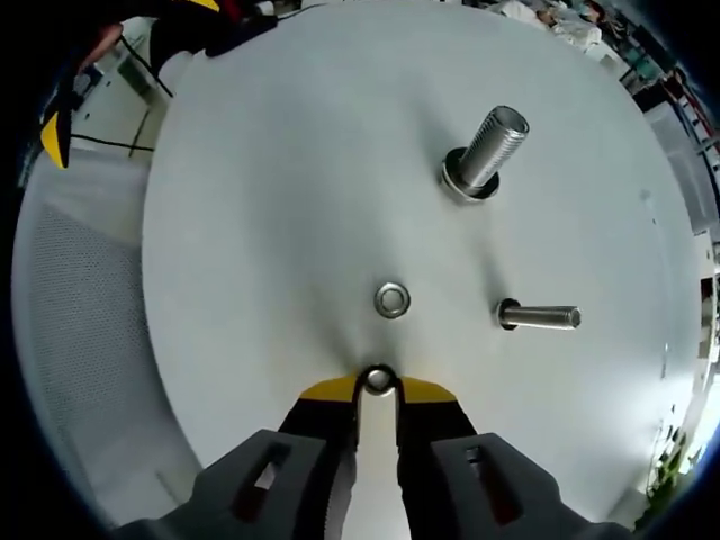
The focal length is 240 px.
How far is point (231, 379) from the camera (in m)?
0.121
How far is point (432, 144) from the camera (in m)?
0.140
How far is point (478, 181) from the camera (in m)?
0.112
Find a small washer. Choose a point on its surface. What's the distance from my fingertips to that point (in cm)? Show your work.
Where the fingertips would meet: at (375, 384), depth ~ 12.5 cm
Small washer: at (390, 297), depth ~ 12.7 cm
Forward = object depth - fingertip depth = 12.7 - 12.5 = 0.2 cm
Right of the fingertips ~ 0.8 cm
Down from the fingertips ~ -5.0 cm
Straight-line distance = sqrt(forward**2 + right**2 + down**2) = sqrt(0.2**2 + 0.8**2 + (-5.0)**2) = 5.1 cm
